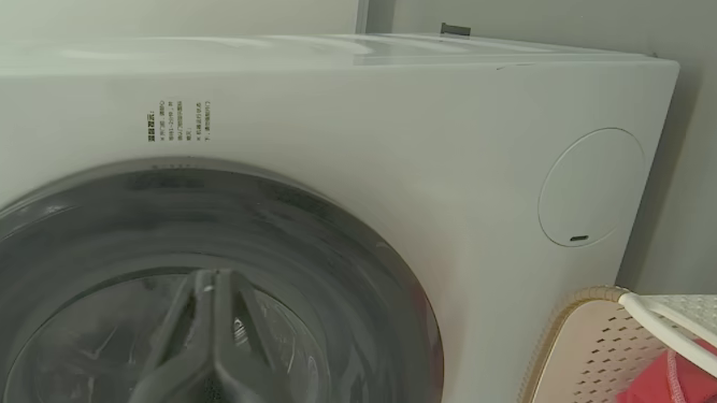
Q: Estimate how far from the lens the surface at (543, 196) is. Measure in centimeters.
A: The z-distance from the camera to the surface at (543, 196) is 53.0 cm.
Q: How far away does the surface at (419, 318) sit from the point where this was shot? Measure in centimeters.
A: The range from the camera to the surface at (419, 318) is 48.7 cm.
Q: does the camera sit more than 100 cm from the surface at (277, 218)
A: nope
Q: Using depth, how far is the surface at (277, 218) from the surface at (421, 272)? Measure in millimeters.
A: The distance of the surface at (277, 218) from the surface at (421, 272) is about 160 mm.
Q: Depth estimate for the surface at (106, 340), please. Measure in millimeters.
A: The camera sees the surface at (106, 340) at a depth of 454 mm.
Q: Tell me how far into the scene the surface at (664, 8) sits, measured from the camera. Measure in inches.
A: The surface at (664, 8) appears at a camera distance of 23.5 in.
